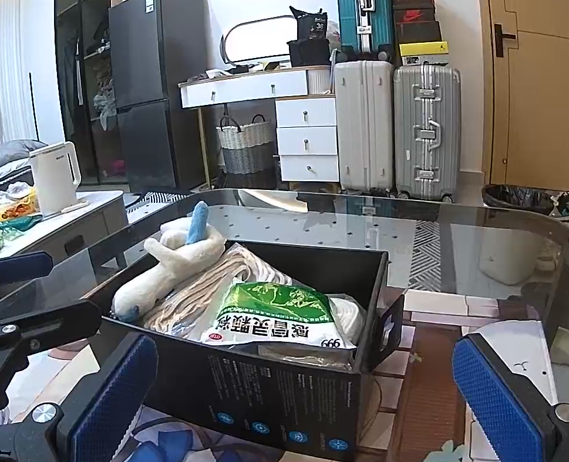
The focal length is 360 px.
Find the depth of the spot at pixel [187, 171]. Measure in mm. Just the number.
2357
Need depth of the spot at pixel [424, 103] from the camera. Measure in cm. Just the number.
161.1
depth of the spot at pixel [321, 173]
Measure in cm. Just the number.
200.2
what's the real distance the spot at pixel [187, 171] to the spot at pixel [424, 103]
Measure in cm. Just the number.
155.3
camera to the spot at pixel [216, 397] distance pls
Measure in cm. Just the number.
17.4
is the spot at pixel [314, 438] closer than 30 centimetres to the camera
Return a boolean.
True
